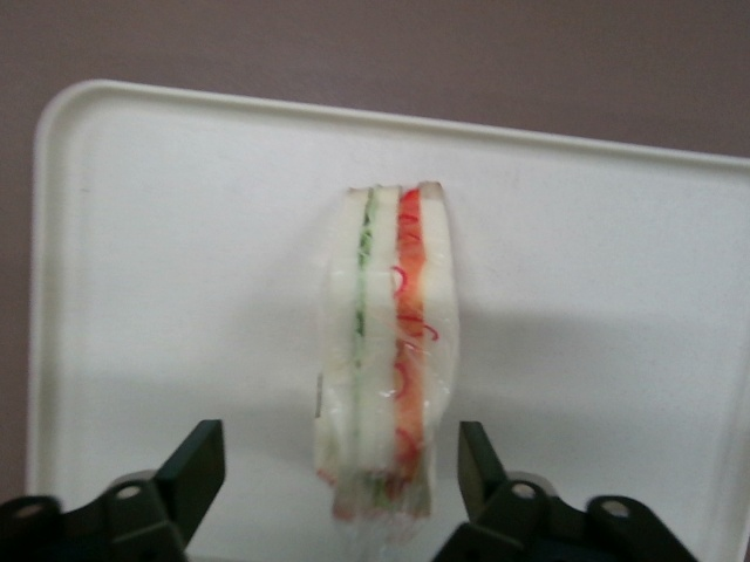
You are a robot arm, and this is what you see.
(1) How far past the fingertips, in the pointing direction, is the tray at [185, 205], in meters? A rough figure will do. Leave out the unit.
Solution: 0.08
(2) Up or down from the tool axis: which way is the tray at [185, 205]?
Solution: up
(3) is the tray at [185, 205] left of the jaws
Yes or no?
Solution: yes
